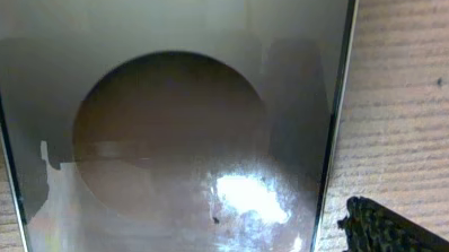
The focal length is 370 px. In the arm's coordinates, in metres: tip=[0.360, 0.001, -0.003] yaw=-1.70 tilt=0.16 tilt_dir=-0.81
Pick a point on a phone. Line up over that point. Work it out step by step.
Phone: pixel (165, 6)
Where the gripper would land: (169, 215)
Offset right in the image ≈ -0.002 m
Offset up in the image ≈ 0.054 m
Image right, in the arm's axes = (cos(yaw), sin(yaw)) = (cos(-1.70), sin(-1.70)) = (-0.129, -0.992)
Image up, in the arm's axes = (-sin(yaw), cos(yaw)) = (0.992, -0.129)
Move = offset right × image right + offset up × image up = -0.002 × (-0.129, -0.992) + 0.054 × (0.992, -0.129) = (0.054, -0.005) m
New position = tip + move = (0.360, 0.001) + (0.054, -0.005) = (0.414, -0.004) m
Distance to move = √(0.054² + (-0.005)²) = 0.054 m
Lined up before moving (within 0.02 m)? 0.054 ≥ 0.02, so no
